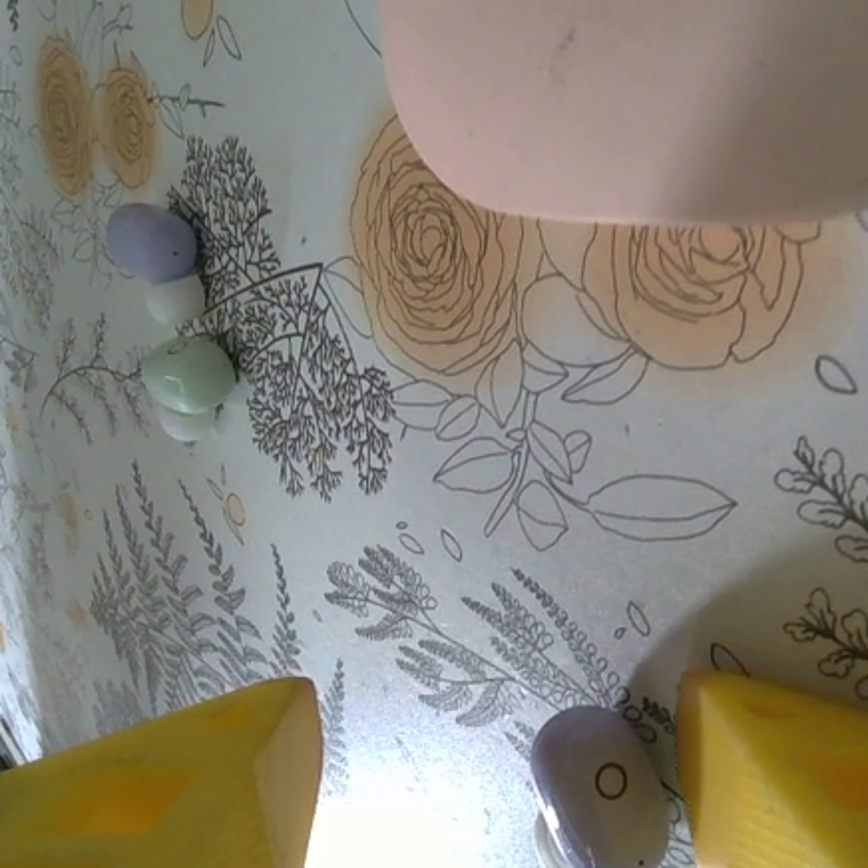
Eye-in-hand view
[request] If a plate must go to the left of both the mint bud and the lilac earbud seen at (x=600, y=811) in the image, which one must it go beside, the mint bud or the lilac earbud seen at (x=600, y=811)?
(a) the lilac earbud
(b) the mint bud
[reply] b
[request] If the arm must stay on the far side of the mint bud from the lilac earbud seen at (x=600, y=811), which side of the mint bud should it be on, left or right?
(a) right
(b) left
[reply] b
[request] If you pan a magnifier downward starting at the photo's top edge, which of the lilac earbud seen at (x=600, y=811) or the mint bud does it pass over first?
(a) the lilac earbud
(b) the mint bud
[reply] b
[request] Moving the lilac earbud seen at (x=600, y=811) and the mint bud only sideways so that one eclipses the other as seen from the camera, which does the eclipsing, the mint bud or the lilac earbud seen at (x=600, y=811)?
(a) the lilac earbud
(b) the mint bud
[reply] a
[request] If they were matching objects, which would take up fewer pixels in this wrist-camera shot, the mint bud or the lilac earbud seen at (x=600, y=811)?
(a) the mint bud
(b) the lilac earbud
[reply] a
